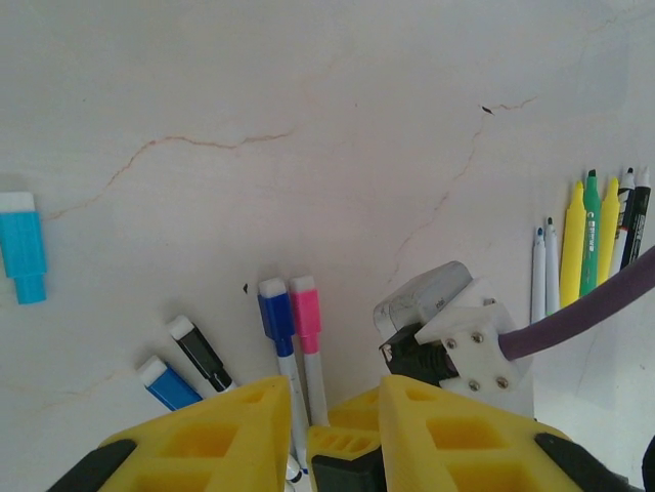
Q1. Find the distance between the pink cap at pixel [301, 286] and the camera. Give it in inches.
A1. 8.4

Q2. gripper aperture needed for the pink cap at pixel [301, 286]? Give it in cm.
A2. 1.4

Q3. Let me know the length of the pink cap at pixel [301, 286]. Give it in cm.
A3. 4.2

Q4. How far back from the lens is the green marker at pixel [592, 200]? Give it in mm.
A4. 364

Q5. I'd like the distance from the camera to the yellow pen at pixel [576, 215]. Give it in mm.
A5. 354

